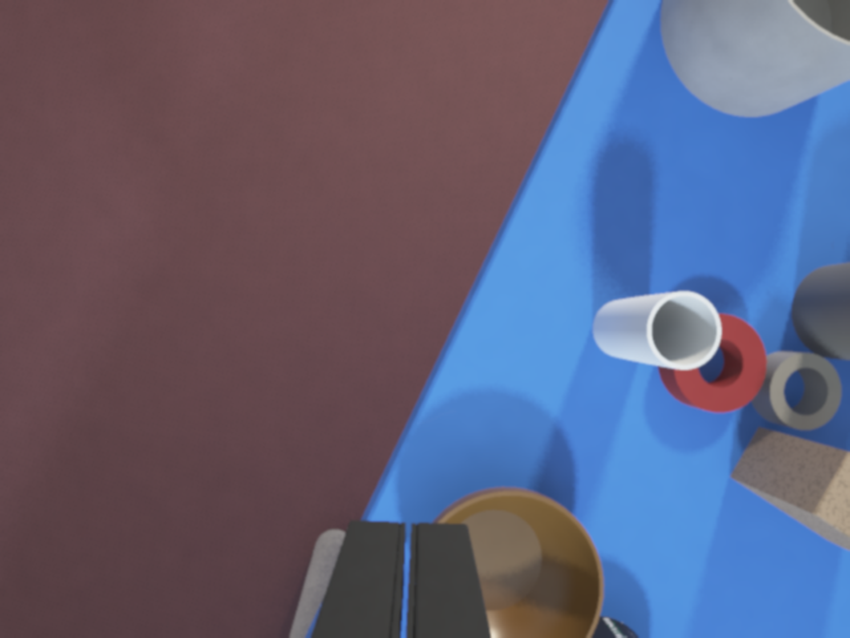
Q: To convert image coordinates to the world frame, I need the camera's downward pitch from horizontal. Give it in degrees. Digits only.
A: 85
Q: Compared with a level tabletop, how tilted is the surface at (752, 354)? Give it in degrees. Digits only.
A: 0
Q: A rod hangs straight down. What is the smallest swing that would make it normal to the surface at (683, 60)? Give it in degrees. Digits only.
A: 86
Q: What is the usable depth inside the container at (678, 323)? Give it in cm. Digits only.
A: 6.7
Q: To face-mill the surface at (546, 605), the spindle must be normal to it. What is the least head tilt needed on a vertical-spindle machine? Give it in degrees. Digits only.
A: 44
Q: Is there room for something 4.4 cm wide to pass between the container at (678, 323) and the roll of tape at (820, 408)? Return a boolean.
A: true
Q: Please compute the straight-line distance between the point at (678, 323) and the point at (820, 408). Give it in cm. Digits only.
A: 12.7
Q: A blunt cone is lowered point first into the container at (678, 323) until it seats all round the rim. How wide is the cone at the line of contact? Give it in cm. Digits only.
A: 3.8
